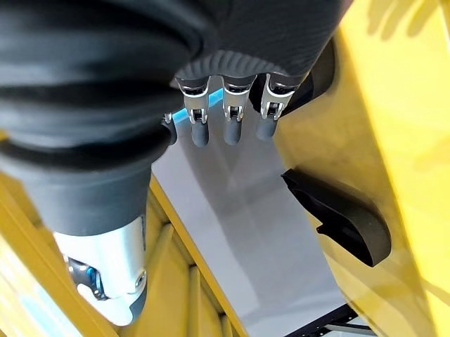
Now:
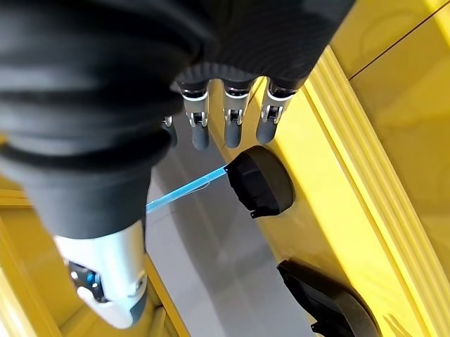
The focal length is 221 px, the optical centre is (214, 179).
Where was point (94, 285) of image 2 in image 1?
on the gripper
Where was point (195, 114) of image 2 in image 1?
on the gripper
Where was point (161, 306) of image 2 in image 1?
[170, 222]
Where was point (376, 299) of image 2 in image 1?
[427, 199]
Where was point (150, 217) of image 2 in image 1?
hidden
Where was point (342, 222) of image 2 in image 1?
[405, 94]
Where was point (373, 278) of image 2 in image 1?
[432, 170]
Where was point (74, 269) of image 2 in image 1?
on the gripper
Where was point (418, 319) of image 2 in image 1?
out of view
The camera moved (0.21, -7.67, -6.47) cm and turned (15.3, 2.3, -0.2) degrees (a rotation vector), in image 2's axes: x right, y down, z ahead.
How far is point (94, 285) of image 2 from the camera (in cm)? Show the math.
In image 1: it moves with the camera, so can't triangulate
Depth by eye ≈ 7.5 cm
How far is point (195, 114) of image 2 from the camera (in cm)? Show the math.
In image 1: it moves with the camera, so can't triangulate
Depth by eye ≈ 15.6 cm
